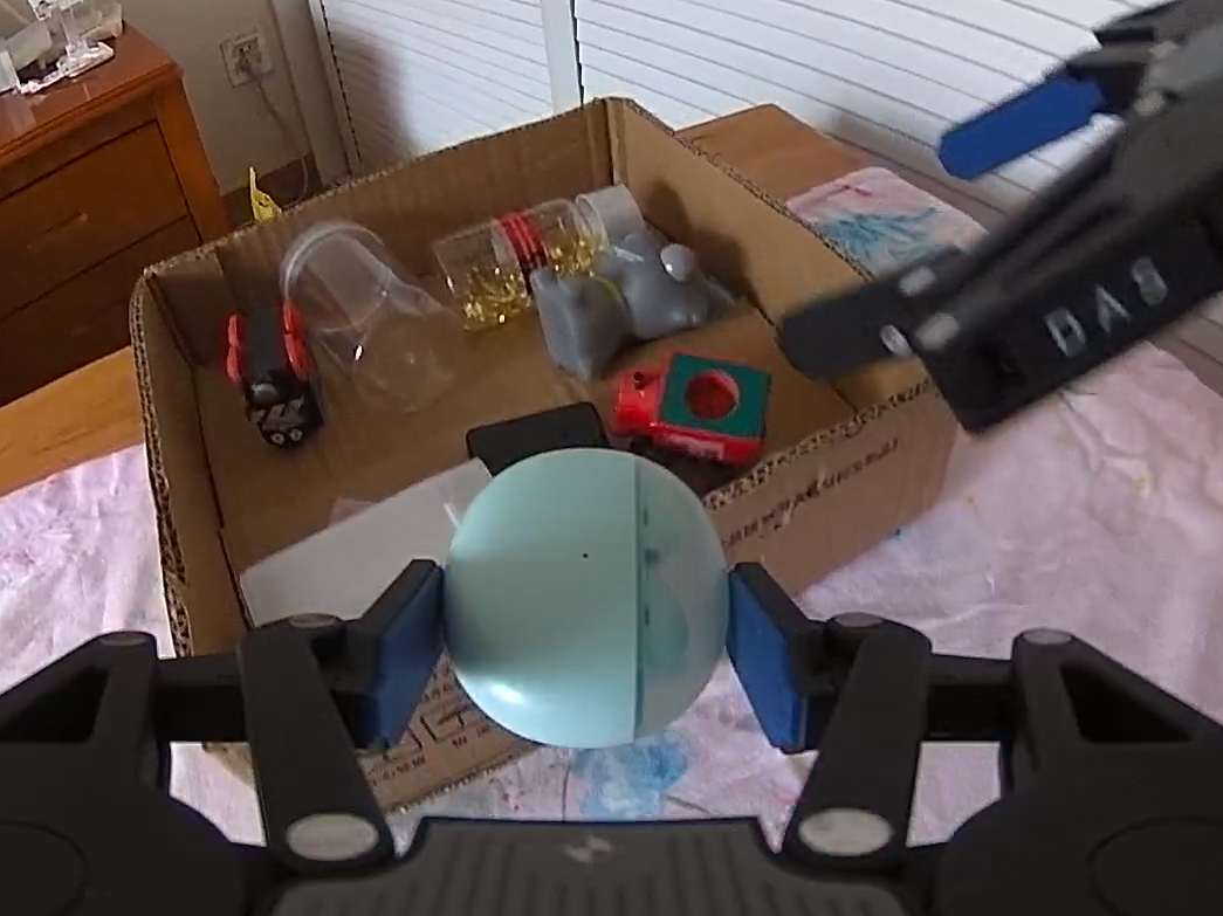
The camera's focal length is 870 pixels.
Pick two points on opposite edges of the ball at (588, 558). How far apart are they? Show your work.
True size ≈ 5.1 cm
Opposite edges: (588, 448), (588, 749)
Size in the image = 749 - 448 = 301 px
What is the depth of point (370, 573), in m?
0.235
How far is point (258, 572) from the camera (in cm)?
23.7
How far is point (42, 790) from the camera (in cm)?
5.7
